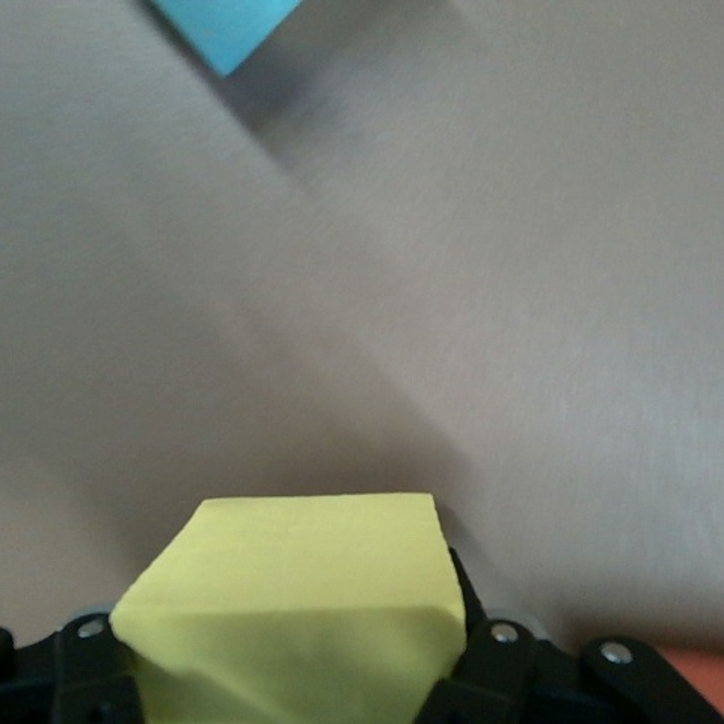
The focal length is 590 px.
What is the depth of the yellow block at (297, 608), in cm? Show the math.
Physical span ~ 6.3 cm
Endpoints: (115, 608), (462, 608)
Span in pixels = 462 - 115 = 347 px
Depth = focal length * physical span / span in pixels = 590 * 6.3 / 347 = 10.7 cm
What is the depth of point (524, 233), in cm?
15.9
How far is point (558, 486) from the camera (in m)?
0.167
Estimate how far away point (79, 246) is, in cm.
17.0
